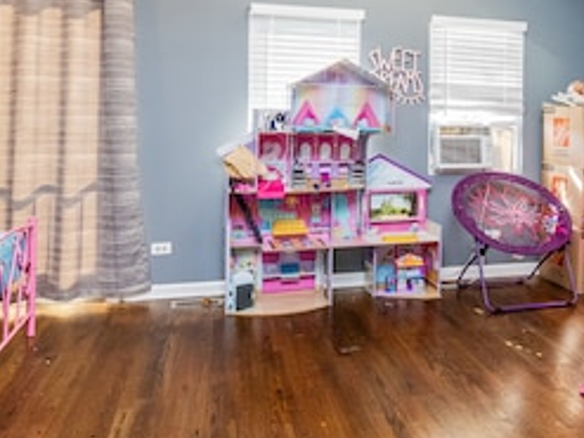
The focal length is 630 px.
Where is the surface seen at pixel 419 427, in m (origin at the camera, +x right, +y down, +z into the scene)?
(0.52, 0.79, 2.53)

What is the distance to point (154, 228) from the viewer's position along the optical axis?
440 cm

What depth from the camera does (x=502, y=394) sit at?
9.03 feet

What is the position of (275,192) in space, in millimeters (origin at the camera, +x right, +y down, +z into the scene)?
(-64, -180, 3971)

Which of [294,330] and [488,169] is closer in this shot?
[294,330]

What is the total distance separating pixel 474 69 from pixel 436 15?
1.62 feet

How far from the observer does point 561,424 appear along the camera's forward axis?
244 cm

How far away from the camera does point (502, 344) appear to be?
3314 millimetres

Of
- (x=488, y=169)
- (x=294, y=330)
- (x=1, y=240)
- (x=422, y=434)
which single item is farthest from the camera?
(x=488, y=169)

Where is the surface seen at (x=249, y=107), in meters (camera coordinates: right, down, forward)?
(-0.25, -0.77, 4.32)

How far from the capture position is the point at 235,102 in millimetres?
4317

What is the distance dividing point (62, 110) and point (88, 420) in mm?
2011

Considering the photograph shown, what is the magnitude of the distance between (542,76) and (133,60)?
2906 millimetres

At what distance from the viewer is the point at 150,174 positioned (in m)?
4.36

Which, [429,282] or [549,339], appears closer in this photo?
[549,339]

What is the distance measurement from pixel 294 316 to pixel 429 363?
1.09 meters

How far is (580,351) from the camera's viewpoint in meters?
3.13

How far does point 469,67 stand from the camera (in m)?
4.39

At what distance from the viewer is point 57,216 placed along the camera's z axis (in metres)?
4.16

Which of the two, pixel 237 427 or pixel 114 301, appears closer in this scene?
pixel 237 427

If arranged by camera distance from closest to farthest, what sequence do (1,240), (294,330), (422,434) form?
(422,434) < (1,240) < (294,330)

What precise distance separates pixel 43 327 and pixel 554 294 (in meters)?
3.11

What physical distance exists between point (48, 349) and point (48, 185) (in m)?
1.01
